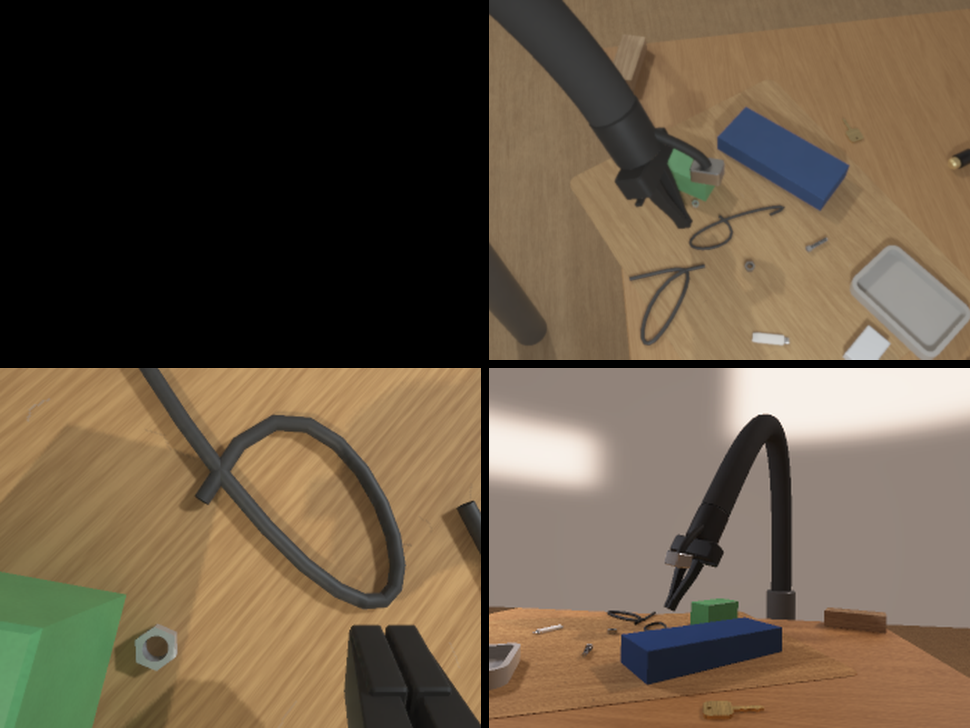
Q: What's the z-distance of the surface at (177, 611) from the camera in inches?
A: 4.1 in
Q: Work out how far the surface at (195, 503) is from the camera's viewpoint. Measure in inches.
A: 4.1 in
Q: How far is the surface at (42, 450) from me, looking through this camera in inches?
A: 4.0 in
